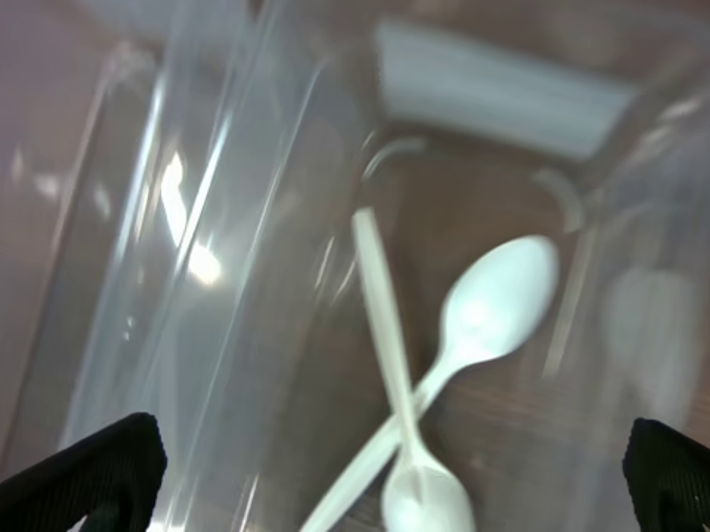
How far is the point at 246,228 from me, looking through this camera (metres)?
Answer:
around 0.241 m
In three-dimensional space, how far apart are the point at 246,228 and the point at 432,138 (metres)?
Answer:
around 0.101 m
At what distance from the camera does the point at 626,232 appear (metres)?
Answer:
around 0.203 m
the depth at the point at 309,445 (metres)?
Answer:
around 0.223 m
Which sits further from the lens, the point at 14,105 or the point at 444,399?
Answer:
the point at 14,105
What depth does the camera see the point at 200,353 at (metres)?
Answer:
around 0.239 m
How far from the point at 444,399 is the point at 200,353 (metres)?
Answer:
around 0.119 m
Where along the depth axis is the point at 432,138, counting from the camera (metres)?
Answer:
around 0.225 m
